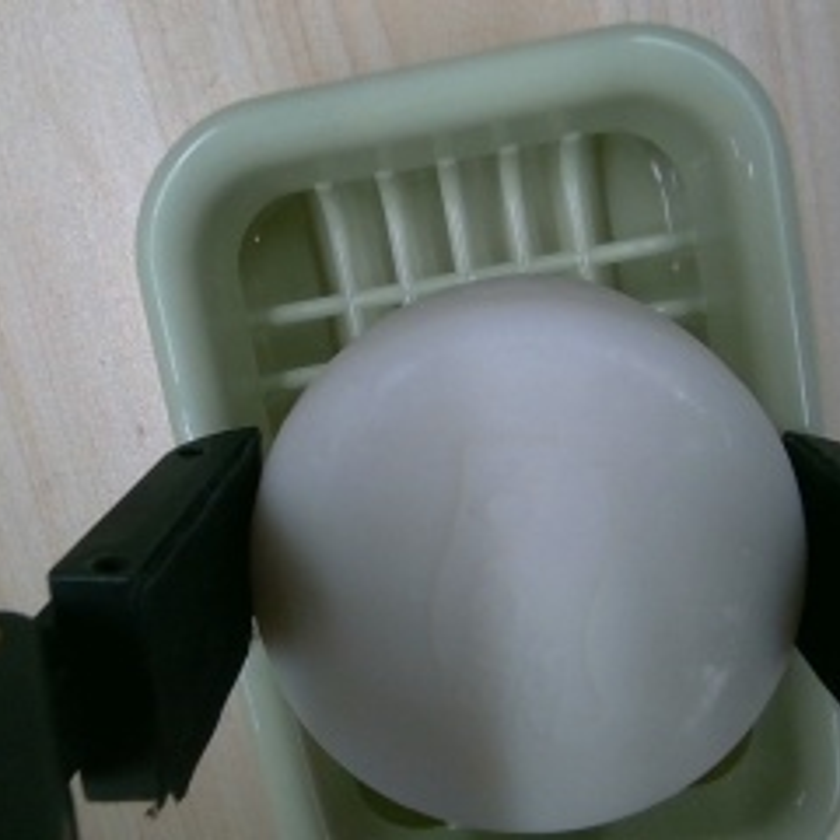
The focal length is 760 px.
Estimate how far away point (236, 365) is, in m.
0.104
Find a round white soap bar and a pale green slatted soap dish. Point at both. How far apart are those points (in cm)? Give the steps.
Round white soap bar: at (530, 505), depth ≈ 7.0 cm
Pale green slatted soap dish: at (579, 155), depth ≈ 10.7 cm
Gap in the image plane ≈ 4.7 cm
Depth gap = 10.7 - 7.0 = 3.7 cm
Total distance = √(gap in the image plane² + depth gap²) = √(4.7² + 3.7²) = 6.0 cm
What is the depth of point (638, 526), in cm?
7.0
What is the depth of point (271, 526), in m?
0.076
